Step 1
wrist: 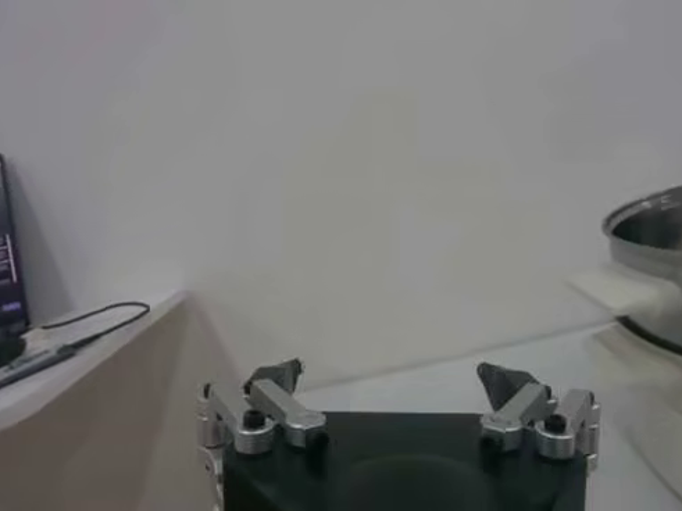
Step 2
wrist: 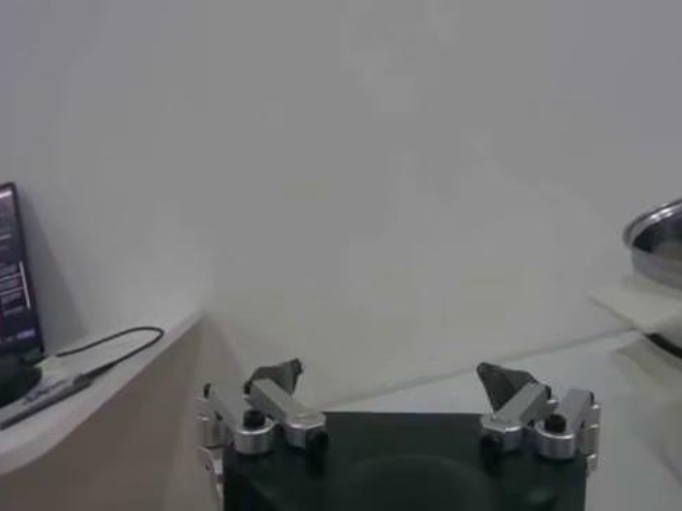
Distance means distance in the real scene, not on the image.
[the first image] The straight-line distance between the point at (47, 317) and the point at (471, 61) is 73.4 cm.
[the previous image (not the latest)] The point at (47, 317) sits 73.8 cm from the camera.
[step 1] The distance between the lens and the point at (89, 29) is 65.8 cm.
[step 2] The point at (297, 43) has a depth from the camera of 62.0 cm.
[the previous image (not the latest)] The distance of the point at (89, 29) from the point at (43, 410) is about 59.6 cm.
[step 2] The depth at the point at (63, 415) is 41.3 cm.
